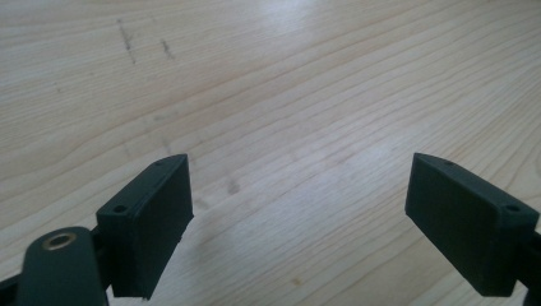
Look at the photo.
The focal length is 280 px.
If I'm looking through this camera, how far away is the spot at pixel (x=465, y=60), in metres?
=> 0.188 metres
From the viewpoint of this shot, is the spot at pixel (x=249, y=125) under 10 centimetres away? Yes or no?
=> no
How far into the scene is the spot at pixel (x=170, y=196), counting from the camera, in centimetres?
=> 8.1 centimetres
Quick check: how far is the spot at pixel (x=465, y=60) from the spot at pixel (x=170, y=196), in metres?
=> 0.210 metres
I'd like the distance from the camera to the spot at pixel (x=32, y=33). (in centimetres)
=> 17.2 centimetres
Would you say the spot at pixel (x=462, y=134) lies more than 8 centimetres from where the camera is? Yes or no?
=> yes
